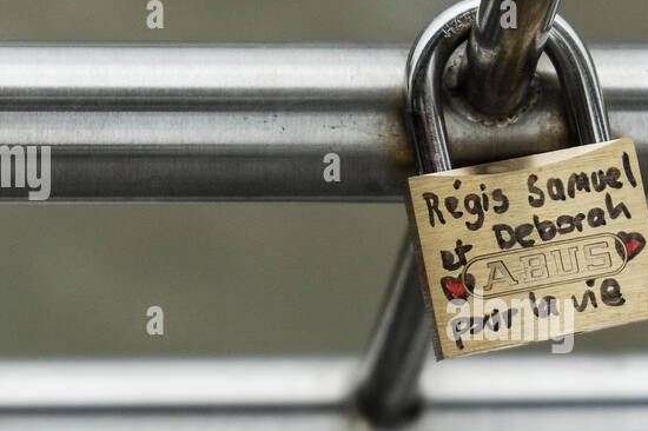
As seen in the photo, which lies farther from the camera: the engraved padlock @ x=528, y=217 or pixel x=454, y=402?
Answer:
pixel x=454, y=402
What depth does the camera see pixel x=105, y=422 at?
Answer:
579 mm
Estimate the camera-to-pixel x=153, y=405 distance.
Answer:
581 mm
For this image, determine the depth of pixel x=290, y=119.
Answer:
461 mm
